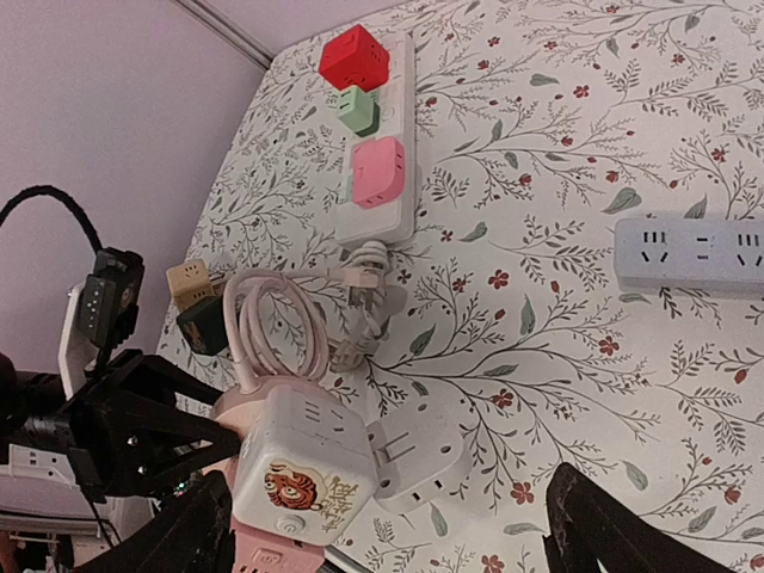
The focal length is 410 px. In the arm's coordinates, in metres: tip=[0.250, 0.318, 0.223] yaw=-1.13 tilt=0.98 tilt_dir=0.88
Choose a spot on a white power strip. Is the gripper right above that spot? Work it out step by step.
White power strip: at (388, 223)
Where the gripper would land: (546, 458)
Gap right in the picture ≈ -0.106 m
Gap up in the picture ≈ 0.213 m
Picture right, in the arm's axes = (cos(yaw), sin(yaw)) = (cos(-1.13), sin(-1.13)) = (0.427, -0.904)
Picture up, in the arm's axes = (-sin(yaw), cos(yaw)) = (0.904, 0.427)
Move = gap right × picture right + gap up × picture up = -0.106 × (0.427, -0.904) + 0.213 × (0.904, 0.427) = (0.147, 0.187) m
Target = tip + move = (0.250, 0.318) + (0.147, 0.187) = (0.397, 0.505) m
Distance to move = √(0.147² + 0.187²) = 0.238 m
Lined up (within 0.02 m)? 0.238 ≥ 0.02, so no
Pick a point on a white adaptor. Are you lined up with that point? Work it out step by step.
White adaptor: at (690, 253)
Where the gripper would land: (546, 458)
Gap right in the picture ≈ 0.127 m
Gap up in the picture ≈ 0.114 m
Picture right, in the arm's axes = (cos(yaw), sin(yaw)) = (cos(-1.13), sin(-1.13)) = (0.427, -0.904)
Picture up, in the arm's axes = (-sin(yaw), cos(yaw)) = (0.904, 0.427)
Move = gap right × picture right + gap up × picture up = 0.127 × (0.427, -0.904) + 0.114 × (0.904, 0.427) = (0.157, -0.066) m
Target = tip + move = (0.250, 0.318) + (0.157, -0.066) = (0.407, 0.252) m
Distance to move = √(0.157² + (-0.066)²) = 0.170 m
Lined up (within 0.02 m)? 0.170 ≥ 0.02, so no
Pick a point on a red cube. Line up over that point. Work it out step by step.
Red cube: at (353, 60)
Where the gripper would land: (546, 458)
Gap right in the picture ≈ -0.110 m
Gap up in the picture ≈ 0.405 m
Picture right, in the arm's axes = (cos(yaw), sin(yaw)) = (cos(-1.13), sin(-1.13)) = (0.427, -0.904)
Picture up, in the arm's axes = (-sin(yaw), cos(yaw)) = (0.904, 0.427)
Move = gap right × picture right + gap up × picture up = -0.110 × (0.427, -0.904) + 0.405 × (0.904, 0.427) = (0.319, 0.272) m
Target = tip + move = (0.250, 0.318) + (0.319, 0.272) = (0.569, 0.590) m
Distance to move = √(0.319² + 0.272²) = 0.419 m
Lined up to begin with (within 0.02 m)? 0.419 ≥ 0.02, so no
